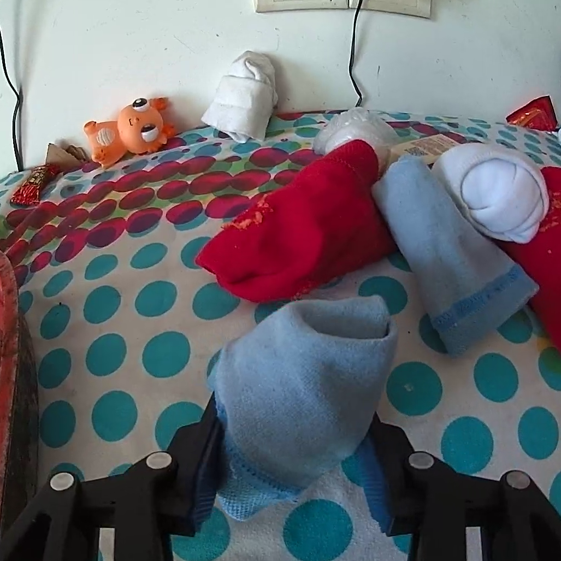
I need the width of the light blue sock at pixel (308,394). Answer: About 4.4 cm.
The rolled white sock at pixel (243,94) or the light blue sock at pixel (308,394), farther from camera? Answer: The rolled white sock.
Distance of the red sock at pixel (300,236) from the lens? Answer: About 13.3 cm.
How far does the white sock ball at pixel (502,192) sit from the rolled white sock at pixel (243,94)? Answer: About 21.6 cm.
Which one's further back, the orange toy or the white sock ball? Answer: The orange toy.
